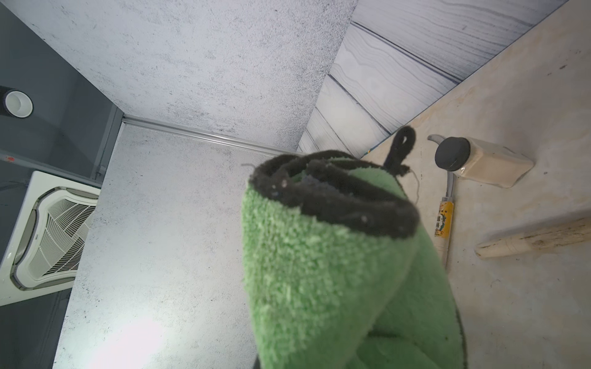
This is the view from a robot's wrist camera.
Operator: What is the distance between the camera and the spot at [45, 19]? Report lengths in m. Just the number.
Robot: 0.439
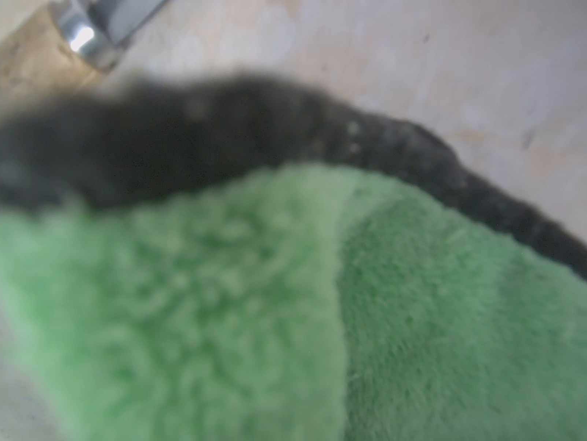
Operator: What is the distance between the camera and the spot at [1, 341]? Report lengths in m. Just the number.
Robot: 0.127
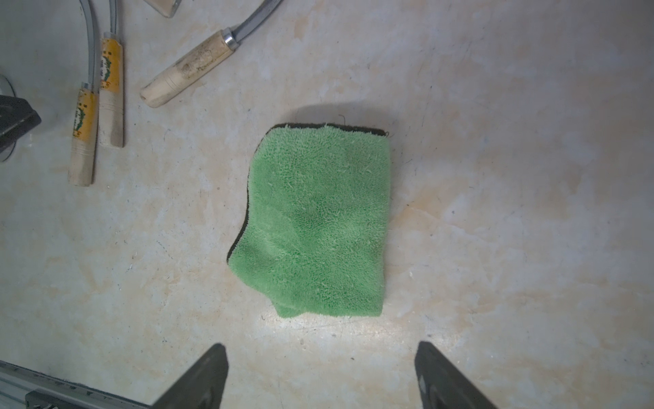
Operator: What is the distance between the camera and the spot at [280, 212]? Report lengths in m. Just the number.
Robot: 0.192
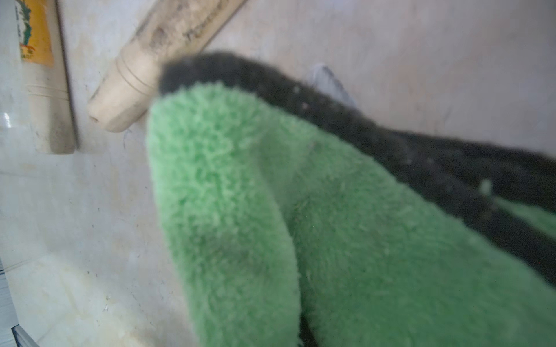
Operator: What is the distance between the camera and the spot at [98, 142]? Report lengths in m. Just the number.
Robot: 0.161
